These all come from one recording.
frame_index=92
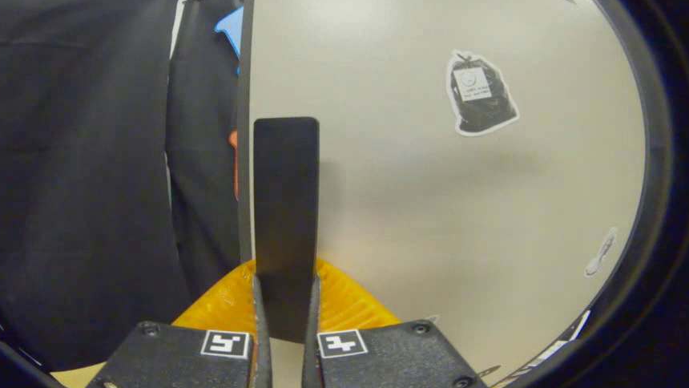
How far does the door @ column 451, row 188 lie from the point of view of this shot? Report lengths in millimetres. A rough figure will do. 123
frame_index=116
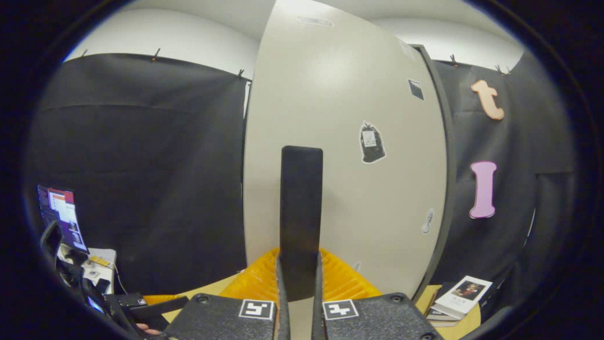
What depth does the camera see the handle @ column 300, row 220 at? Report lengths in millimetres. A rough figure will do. 116
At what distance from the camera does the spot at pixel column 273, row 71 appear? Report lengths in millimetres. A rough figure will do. 151
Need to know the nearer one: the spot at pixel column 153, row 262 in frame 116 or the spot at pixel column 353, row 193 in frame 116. spot at pixel column 353, row 193 in frame 116
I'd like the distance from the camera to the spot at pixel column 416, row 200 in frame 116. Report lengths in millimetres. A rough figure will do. 228
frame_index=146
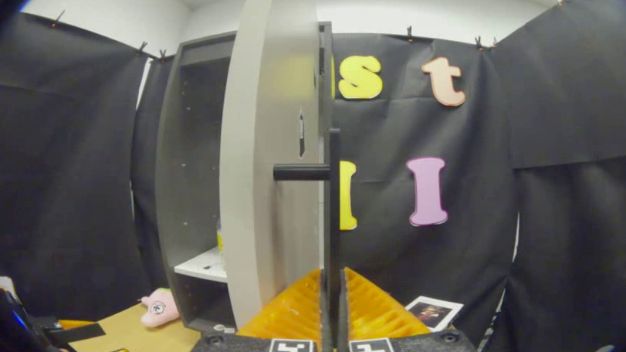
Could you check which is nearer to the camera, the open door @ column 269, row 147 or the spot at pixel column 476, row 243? open door @ column 269, row 147
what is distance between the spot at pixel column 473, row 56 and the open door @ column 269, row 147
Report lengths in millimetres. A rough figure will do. 1325
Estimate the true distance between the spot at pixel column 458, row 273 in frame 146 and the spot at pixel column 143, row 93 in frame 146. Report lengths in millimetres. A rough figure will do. 1794
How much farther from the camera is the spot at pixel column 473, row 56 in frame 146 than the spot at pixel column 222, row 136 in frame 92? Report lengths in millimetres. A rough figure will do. 181
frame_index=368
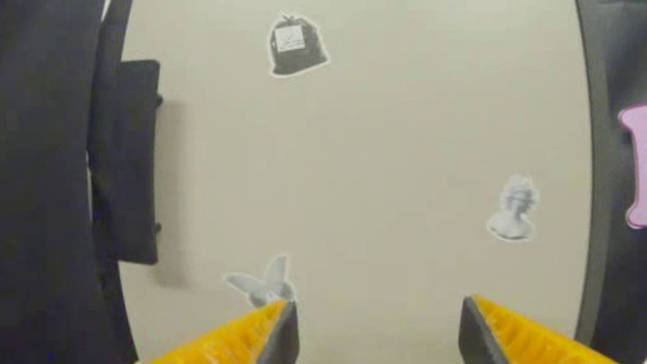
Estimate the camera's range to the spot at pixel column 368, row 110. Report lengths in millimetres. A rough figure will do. 282
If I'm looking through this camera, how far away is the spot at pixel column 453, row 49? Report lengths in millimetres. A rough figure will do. 269
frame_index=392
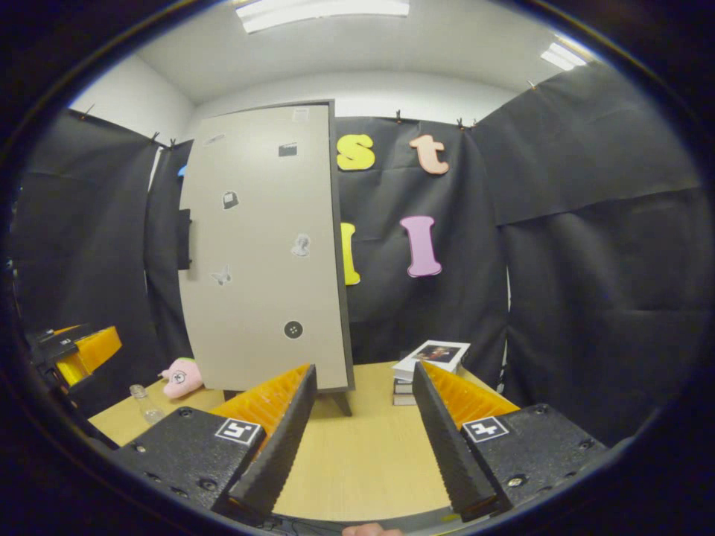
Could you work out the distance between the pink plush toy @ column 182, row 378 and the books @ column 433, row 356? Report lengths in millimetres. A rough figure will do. 816
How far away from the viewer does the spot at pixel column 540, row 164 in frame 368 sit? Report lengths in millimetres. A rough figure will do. 262
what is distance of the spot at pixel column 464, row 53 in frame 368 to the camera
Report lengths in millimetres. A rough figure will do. 267
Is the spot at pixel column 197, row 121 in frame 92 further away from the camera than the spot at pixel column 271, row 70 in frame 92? Yes
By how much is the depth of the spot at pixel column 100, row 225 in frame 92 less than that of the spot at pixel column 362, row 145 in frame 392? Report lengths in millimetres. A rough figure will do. 581
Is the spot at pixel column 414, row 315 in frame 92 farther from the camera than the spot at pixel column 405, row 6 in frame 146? No
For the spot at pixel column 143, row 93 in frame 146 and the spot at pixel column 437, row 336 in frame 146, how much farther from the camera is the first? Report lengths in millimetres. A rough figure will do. 944
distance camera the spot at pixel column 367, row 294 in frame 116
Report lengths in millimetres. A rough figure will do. 66
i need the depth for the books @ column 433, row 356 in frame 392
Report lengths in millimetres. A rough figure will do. 671
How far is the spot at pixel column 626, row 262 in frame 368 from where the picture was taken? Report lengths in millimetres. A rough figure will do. 653
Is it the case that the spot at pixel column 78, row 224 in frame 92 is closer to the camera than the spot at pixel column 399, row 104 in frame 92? No
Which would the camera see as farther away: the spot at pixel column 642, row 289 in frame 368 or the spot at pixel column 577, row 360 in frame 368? spot at pixel column 642, row 289 in frame 368
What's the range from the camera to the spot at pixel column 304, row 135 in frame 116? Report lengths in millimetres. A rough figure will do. 160
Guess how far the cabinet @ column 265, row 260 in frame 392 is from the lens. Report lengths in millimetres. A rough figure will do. 452
